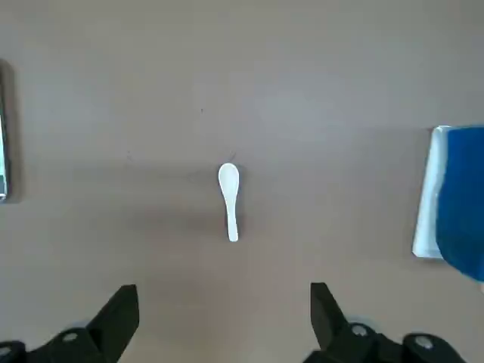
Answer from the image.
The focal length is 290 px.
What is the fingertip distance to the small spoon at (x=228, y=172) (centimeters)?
Looks like 36.5 centimeters.
